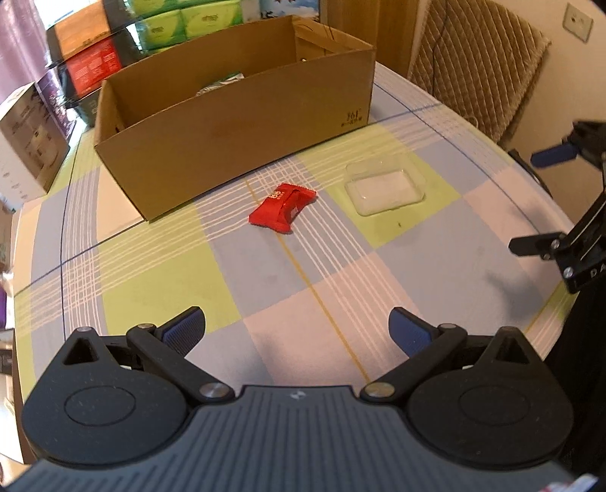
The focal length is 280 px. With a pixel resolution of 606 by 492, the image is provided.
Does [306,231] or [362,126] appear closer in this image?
[306,231]

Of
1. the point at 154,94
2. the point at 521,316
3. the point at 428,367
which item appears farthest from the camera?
the point at 154,94

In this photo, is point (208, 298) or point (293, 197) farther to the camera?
point (293, 197)

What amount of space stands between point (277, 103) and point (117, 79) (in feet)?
0.889

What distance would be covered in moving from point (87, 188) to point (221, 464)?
0.478 m

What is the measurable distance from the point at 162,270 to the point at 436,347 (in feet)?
0.923

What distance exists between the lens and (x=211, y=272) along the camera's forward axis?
11.02 inches

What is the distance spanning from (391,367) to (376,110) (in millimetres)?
378

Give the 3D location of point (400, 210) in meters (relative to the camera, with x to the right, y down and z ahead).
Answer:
(0.117, -0.035, 0.307)

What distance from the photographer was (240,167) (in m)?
0.333

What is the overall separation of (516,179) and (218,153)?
42.0 cm

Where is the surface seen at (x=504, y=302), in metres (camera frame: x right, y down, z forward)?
(0.220, 0.065, 0.238)

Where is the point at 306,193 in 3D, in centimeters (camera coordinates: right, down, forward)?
(1.0, -5.4, 31.5)

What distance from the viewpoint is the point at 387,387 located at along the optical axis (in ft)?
0.198

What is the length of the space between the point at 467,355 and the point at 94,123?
2.226ft

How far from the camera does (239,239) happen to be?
29.9 cm

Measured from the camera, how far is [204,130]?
0.863 feet

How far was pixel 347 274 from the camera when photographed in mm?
271

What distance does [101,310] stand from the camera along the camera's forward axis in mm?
258

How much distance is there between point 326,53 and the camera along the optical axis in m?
0.366

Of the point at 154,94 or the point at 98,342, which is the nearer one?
the point at 98,342

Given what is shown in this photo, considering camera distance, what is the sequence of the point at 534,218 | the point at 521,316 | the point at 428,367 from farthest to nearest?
the point at 534,218, the point at 521,316, the point at 428,367

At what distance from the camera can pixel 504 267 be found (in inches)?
10.20
